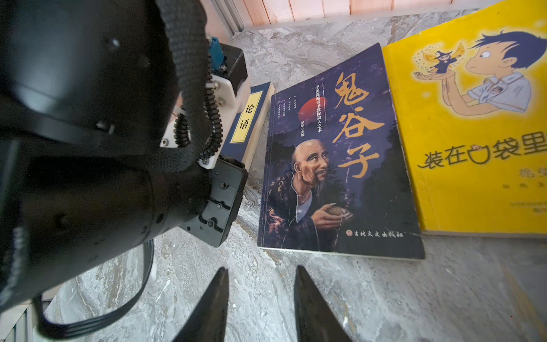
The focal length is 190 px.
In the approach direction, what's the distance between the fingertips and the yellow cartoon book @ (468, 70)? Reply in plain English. That'd be 14.1 cm.
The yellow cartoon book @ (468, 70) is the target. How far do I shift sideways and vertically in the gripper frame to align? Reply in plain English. Move 19.4 cm to the right and 8.4 cm up.
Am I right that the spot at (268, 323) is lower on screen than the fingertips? Yes.
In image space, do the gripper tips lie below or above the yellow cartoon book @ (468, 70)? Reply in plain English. In the picture, the gripper tips are below the yellow cartoon book @ (468, 70).
